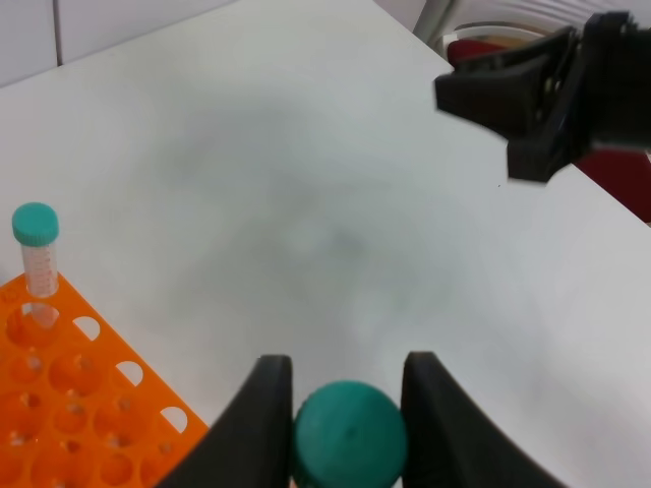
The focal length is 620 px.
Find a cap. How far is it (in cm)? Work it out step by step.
Location: (349, 426)
Edge pixels: (293, 434), (406, 434)
Size in pixels = 406 - 293 = 113 px
Physical size ~ 2.0 cm
Depth = focal length * physical size / size in pixels = 620 * 2.0 / 113 = 11.0 cm
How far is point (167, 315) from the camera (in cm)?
40.8
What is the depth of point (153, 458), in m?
0.319
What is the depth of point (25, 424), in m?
0.305
